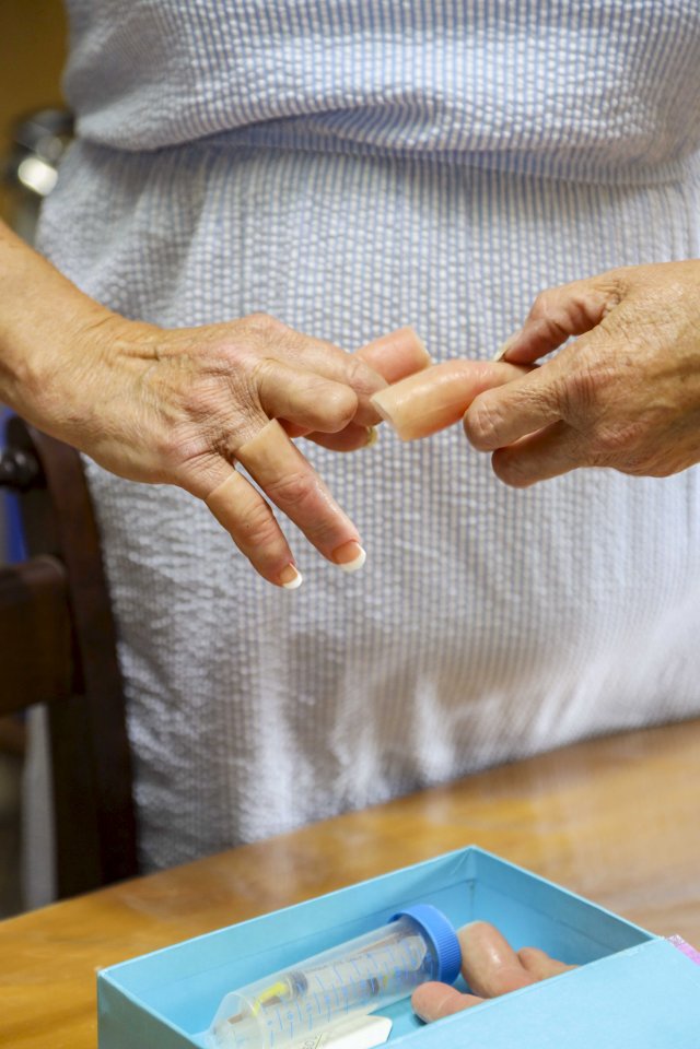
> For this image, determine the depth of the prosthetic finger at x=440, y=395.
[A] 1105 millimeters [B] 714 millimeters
B
